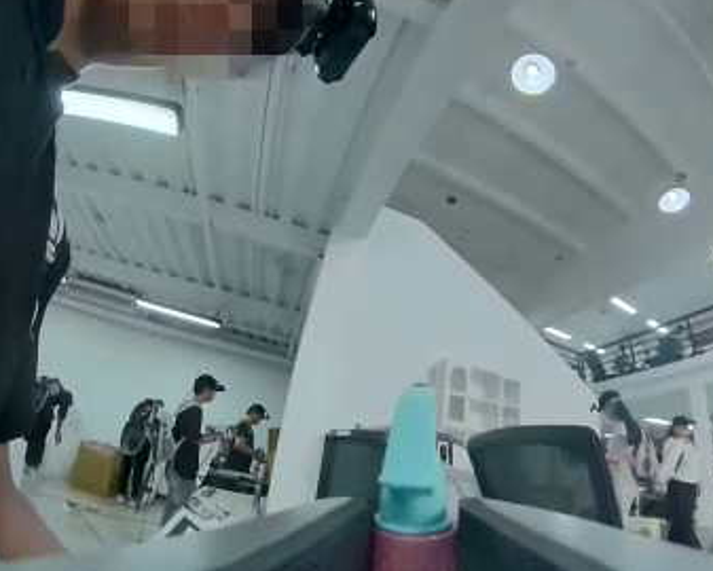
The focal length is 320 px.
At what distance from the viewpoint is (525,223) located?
18.508ft

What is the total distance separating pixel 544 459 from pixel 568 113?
5244mm

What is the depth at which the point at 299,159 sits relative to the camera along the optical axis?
2.164 meters

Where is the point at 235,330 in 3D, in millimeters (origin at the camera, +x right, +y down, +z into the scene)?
(-1780, 628, 4646)

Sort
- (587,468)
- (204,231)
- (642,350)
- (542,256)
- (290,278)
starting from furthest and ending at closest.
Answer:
(542,256)
(642,350)
(290,278)
(204,231)
(587,468)

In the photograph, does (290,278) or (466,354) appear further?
(290,278)

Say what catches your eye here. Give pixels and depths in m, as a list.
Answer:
- pink collar (413,559): 0.078 m

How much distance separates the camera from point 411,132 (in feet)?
5.033

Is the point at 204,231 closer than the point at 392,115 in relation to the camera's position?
No

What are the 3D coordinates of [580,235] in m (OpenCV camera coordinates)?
(4.380, -1.150, 5.476)

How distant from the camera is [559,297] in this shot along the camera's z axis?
19.446ft

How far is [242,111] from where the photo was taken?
6.249 feet

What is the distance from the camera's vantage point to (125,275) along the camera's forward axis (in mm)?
3962

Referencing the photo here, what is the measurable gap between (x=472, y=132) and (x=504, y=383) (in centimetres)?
382.3

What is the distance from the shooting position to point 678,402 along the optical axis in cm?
331.7

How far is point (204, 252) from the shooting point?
3.450 meters

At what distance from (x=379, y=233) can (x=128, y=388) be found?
4.081 m

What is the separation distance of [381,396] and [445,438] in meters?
1.257
